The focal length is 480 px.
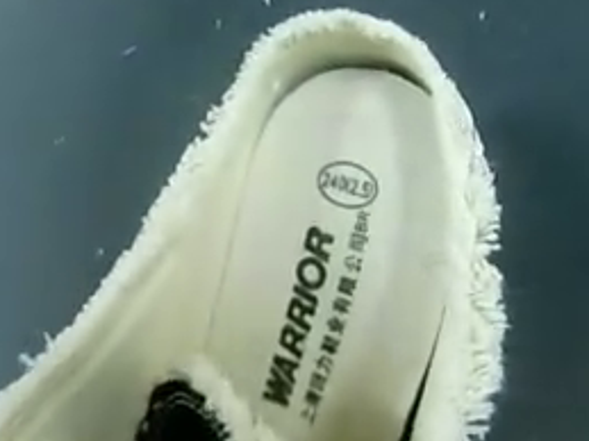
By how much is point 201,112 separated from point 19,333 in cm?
14.3

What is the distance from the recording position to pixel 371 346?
0.114 meters

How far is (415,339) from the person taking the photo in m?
0.111

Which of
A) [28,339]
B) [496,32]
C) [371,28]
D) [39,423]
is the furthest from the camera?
[28,339]

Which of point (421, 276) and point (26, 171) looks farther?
point (26, 171)

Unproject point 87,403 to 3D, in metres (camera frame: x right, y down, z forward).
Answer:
(-0.043, 0.039, 0.090)

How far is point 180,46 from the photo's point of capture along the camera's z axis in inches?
7.41

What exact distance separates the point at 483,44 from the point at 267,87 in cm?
8.0

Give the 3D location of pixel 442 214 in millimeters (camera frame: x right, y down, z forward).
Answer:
(35, -2, 110)

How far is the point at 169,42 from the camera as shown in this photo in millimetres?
191

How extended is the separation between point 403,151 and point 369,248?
26mm

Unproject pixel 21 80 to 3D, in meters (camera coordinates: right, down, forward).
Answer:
(-0.143, -0.084, 0.228)

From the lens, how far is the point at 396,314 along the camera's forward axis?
11.4cm

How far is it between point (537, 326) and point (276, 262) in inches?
3.27

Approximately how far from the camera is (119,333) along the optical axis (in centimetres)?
9.6

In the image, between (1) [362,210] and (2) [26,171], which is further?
(2) [26,171]

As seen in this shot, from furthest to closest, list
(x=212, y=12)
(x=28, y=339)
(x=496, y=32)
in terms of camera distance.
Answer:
1. (x=28, y=339)
2. (x=212, y=12)
3. (x=496, y=32)

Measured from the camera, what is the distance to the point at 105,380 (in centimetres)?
9.4

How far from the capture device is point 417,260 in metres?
0.114

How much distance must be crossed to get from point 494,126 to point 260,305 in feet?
0.306

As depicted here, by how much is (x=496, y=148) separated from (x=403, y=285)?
6.1 centimetres

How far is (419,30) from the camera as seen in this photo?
0.154m

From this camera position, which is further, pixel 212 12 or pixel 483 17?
pixel 212 12
